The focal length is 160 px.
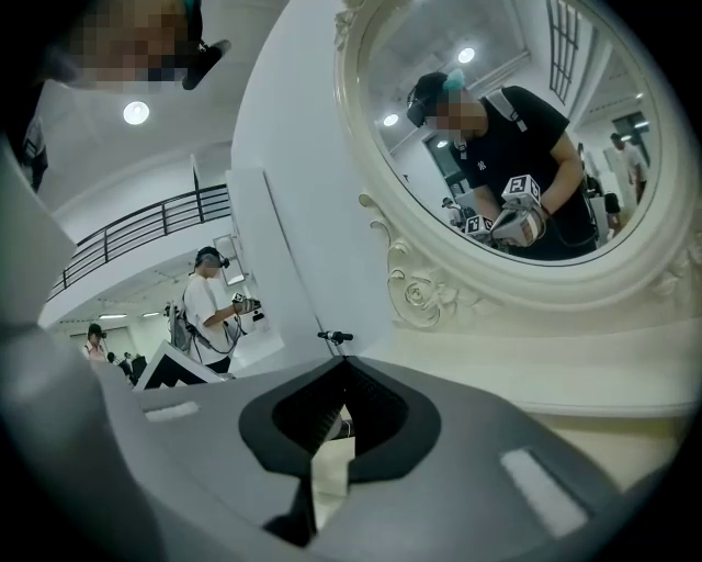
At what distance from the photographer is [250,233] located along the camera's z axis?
851mm

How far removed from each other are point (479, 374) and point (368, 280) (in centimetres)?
35.1

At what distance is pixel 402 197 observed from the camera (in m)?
0.259

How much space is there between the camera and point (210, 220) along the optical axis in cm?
257.8

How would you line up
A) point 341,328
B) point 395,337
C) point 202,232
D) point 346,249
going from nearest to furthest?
point 395,337 < point 346,249 < point 341,328 < point 202,232

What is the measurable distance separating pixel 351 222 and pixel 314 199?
0.720 ft

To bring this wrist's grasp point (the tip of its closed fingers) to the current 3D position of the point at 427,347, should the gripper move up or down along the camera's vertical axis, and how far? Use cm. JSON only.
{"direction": "down", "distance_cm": 7.8}

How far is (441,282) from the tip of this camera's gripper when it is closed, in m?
0.229

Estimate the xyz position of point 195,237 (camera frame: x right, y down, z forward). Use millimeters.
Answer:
(-2797, -719, 2354)

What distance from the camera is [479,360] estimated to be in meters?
0.186

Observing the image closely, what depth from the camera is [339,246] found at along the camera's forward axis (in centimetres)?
53.3

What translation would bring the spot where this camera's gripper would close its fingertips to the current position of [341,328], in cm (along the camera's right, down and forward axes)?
(-2.5, 18.4, 63.0)

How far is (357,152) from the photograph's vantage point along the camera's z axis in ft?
0.917

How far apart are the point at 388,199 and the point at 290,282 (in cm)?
80.2

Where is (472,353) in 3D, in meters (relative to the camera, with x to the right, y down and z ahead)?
(0.190, 0.119, 0.207)

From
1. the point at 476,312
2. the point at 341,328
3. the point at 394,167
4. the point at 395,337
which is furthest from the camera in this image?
the point at 341,328

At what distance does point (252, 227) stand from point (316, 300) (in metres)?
0.558

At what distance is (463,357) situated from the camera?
0.691 ft

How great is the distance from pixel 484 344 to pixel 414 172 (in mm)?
316

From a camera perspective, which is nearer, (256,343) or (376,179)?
(376,179)

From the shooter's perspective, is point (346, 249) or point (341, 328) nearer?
point (346, 249)

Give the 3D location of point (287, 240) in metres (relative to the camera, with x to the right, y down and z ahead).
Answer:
(-0.359, -0.213, 0.935)

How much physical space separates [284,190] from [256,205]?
0.877ft

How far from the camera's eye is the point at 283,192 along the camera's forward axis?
76.9 centimetres

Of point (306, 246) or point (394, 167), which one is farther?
point (306, 246)

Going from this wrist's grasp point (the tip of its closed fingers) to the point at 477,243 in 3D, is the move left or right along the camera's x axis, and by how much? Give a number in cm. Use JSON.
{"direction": "right", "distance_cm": 20.3}

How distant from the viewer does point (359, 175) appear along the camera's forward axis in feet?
0.978
